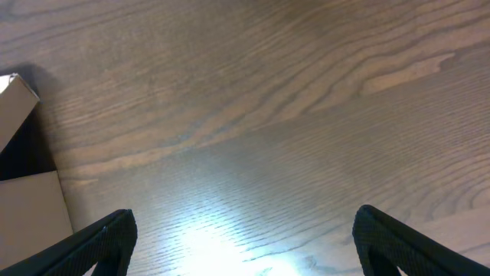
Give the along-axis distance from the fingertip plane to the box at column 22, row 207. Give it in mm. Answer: 143 millimetres
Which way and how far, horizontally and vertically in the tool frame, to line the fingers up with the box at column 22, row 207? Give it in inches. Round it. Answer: left: 10 inches, down: 4 inches
